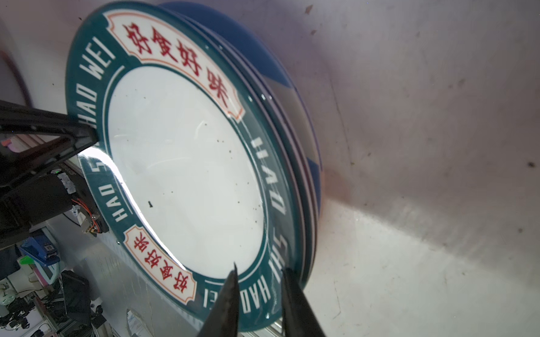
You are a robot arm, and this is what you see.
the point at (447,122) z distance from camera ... 8.7 cm
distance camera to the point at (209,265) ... 15.7 cm
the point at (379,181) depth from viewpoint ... 10.8 cm
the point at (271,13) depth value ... 10.1 cm
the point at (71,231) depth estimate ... 44.6 cm
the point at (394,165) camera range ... 10.3 cm
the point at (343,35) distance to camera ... 9.1 cm
